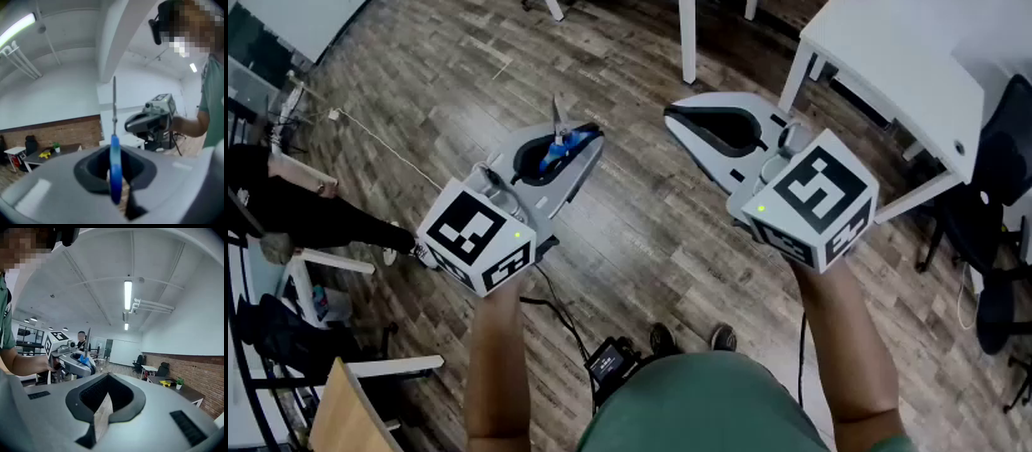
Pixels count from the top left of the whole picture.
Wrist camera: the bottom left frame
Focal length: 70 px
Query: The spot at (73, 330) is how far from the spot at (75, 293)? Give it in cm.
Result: My estimate is 374.1 centimeters.
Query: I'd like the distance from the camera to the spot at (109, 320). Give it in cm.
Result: 471.8 centimeters.
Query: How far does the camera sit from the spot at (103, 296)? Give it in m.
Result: Depth: 2.379 meters.
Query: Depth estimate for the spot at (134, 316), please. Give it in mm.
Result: I'd say 2999 millimeters.
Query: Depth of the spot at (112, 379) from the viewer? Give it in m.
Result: Around 0.091 meters.
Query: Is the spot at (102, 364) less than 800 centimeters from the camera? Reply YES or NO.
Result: YES
